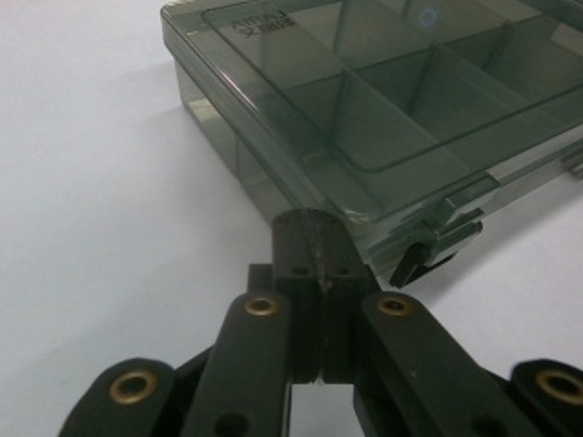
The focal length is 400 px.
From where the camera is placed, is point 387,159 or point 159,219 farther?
point 159,219

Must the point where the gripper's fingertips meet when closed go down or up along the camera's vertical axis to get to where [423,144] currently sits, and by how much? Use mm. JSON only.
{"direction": "up", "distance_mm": 31}

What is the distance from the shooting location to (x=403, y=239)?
122 millimetres

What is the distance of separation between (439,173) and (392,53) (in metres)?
0.074

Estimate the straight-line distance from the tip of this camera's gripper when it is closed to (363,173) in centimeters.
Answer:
2.8

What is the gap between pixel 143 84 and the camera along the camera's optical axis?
202mm

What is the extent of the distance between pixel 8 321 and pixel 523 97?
19.4cm

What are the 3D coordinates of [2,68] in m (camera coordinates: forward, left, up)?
(0.198, 0.152, 0.080)

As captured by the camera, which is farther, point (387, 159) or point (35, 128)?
point (35, 128)

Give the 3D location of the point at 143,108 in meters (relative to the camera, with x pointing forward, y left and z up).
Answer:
(0.191, 0.074, 0.055)

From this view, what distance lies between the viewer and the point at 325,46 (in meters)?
0.165

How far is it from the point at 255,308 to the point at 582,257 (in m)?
0.151

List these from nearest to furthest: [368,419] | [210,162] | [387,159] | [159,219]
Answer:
[368,419]
[387,159]
[159,219]
[210,162]

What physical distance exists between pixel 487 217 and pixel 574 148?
41 mm

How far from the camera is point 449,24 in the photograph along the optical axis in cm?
19.6

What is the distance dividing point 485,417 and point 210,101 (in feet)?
0.444

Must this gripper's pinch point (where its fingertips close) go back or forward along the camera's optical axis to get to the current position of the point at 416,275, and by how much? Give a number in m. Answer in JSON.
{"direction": "forward", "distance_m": 0.029}

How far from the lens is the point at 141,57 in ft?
0.712

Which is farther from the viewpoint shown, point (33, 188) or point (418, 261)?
point (33, 188)

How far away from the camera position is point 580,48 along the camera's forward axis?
19.1cm

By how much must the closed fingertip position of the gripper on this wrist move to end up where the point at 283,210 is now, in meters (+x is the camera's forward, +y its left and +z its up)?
(0.011, 0.005, 0.010)

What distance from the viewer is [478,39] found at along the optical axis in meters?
0.185

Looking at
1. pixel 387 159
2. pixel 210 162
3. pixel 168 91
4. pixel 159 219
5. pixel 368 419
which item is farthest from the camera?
pixel 168 91

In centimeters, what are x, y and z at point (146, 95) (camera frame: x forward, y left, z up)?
(19.7, 7.4, 6.3)

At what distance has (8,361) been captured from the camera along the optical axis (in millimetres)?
114

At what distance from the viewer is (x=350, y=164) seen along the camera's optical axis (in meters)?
0.120
